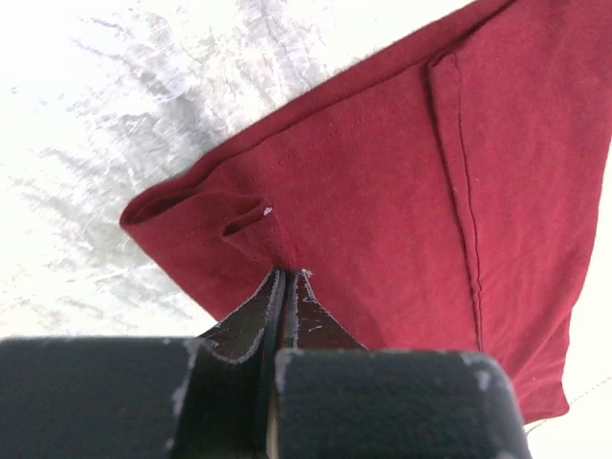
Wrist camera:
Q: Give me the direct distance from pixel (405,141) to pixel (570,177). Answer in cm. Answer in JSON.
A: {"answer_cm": 14.8}
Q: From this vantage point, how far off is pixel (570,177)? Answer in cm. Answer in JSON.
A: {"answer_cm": 25.5}
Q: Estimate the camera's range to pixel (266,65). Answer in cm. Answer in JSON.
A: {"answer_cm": 14.5}
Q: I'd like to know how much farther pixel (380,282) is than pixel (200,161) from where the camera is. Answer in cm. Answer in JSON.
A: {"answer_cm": 8.9}
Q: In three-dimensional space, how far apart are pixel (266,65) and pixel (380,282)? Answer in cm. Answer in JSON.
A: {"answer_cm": 15.3}
